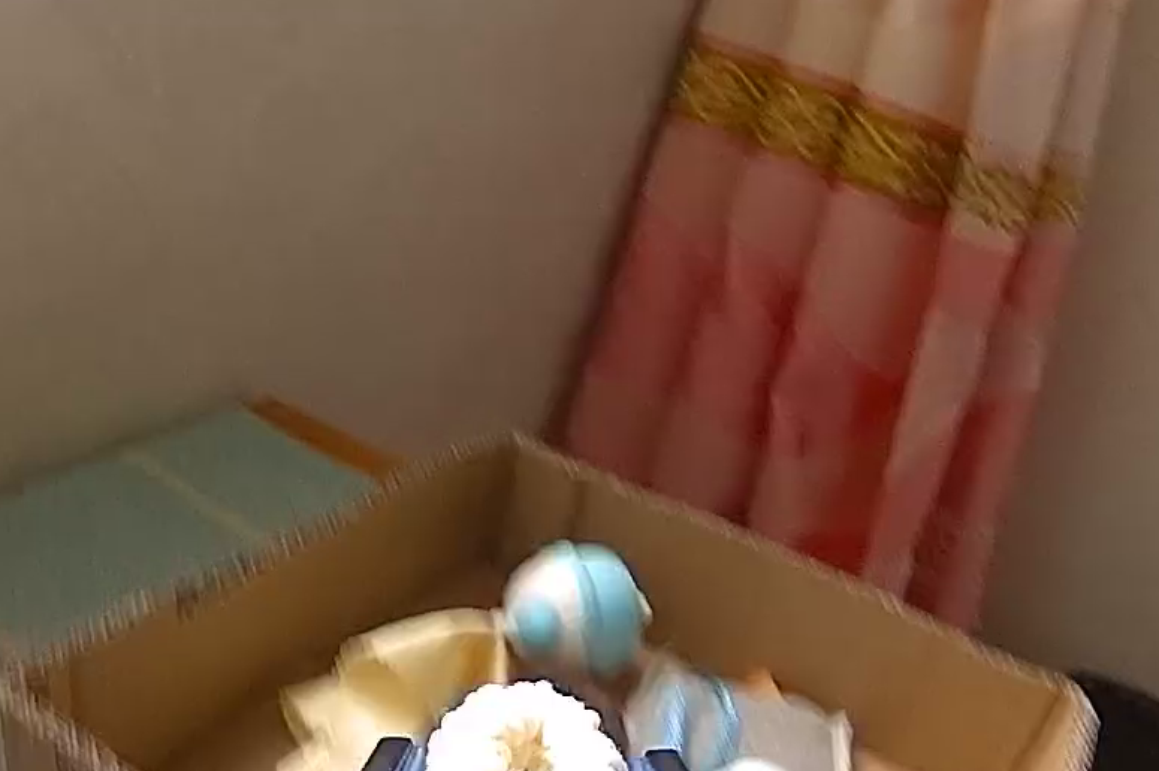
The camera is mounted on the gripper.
How much jaw opening does the blue-and-white ball at [572, 605] require in inches? A rough figure will do.
around 2 in

Judging from the image, how far is the box at [148, 726] from the blue-and-white ball at [572, 605] in inches? A rough figure will do.
around 6 in

